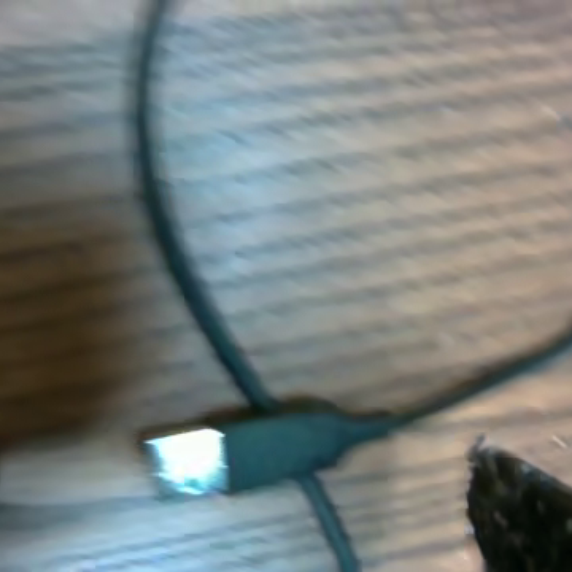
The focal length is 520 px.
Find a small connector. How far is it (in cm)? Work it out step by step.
Location: (229, 458)
Edges: (152, 469), (387, 432)
Size in pixels = sqrt((387 - 152)^2 + (469 - 432)^2) = 238 px
Actual size ≈ 5.4 cm
Distance = focal length * actual size / size in pixels = 520 * 5.4 / 238 = 11.8 cm
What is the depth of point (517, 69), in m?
0.119
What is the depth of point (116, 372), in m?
0.102
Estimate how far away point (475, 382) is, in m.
0.124
